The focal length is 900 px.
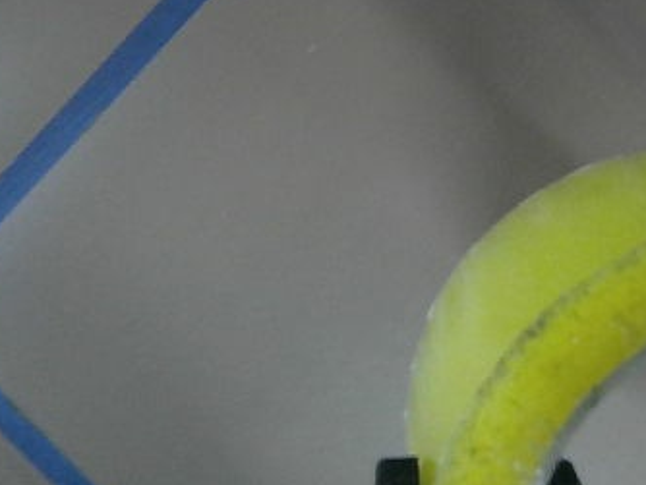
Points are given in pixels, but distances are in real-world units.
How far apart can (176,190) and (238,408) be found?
7.0cm

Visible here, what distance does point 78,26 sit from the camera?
278mm

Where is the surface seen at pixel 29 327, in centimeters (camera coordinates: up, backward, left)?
(-2.6, -29.5, 9.2)

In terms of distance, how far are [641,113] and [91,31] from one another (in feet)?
0.542

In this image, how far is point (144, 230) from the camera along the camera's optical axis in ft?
0.929

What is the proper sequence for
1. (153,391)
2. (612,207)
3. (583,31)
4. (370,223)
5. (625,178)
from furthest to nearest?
(153,391), (370,223), (583,31), (625,178), (612,207)

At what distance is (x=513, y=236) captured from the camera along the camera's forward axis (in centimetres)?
17.7

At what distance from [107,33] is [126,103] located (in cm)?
2.2

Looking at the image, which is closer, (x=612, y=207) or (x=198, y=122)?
(x=612, y=207)

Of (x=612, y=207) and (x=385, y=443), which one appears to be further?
(x=385, y=443)

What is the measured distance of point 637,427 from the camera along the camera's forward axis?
26.3 centimetres

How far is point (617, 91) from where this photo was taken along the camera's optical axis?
0.820 ft

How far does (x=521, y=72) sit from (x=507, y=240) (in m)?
0.092

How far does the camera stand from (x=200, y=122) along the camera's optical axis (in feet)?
0.901

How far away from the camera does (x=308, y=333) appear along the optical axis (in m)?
0.278

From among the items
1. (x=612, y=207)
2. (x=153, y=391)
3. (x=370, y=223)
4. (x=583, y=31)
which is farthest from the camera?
(x=153, y=391)

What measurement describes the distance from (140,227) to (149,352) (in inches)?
1.55

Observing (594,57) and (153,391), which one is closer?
(594,57)

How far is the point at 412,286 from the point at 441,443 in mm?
130

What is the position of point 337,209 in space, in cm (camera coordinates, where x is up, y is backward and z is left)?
(1.0, -27.1, -0.4)

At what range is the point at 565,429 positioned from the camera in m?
0.133

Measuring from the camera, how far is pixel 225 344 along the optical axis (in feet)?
0.930

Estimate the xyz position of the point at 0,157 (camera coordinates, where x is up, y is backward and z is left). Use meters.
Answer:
(0.027, -0.288, 0.099)
